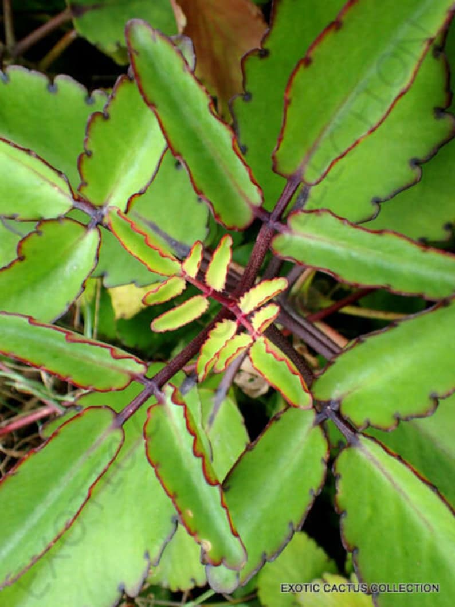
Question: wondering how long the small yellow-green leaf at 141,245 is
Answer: 3.8cm or so.

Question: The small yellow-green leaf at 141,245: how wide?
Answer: It's about 1.1cm across.

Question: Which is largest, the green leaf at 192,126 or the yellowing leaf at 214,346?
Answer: That would be the green leaf.

